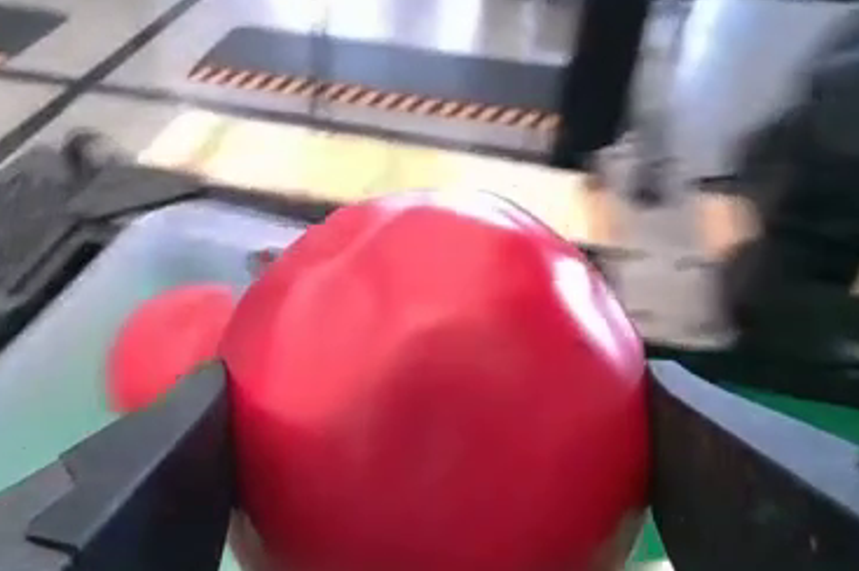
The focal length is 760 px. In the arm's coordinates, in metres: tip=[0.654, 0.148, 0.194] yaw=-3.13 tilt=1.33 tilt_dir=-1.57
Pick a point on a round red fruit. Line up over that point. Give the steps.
Round red fruit: pixel (431, 424)
Going straight down, the gripper lands at: (439, 412)
Gap right in the image ≈ -0.004 m
Gap up in the image ≈ -0.019 m
Image right, in the arm's axes = (cos(yaw), sin(yaw)) = (cos(-3.13), sin(-3.13)) = (-1.000, -0.012)
Image up, in the arm's axes = (-sin(yaw), cos(yaw)) = (0.012, -1.000)
Move = gap right * image right + gap up * image up = -0.004 * (-1.000, -0.012) + (-0.019) * (0.012, -1.000) = (0.004, 0.019) m
New position = tip + move = (0.654, 0.148) + (0.004, 0.019) = (0.658, 0.167) m
Distance to move = sqrt(0.004^2 + 0.019^2) = 0.019 m
Lined up to begin with (within 0.02 m)? 0.019 < 0.02, so yes
